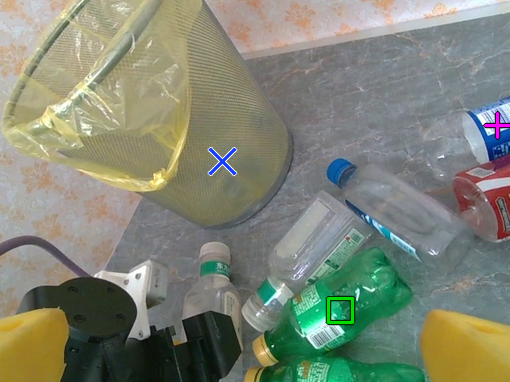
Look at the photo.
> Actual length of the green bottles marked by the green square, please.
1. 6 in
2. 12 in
1. 6 in
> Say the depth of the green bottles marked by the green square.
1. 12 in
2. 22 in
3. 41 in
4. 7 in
1. 12 in
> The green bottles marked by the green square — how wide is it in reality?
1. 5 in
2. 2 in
2. 2 in
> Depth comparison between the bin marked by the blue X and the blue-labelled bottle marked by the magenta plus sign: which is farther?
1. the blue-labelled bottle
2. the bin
2. the bin
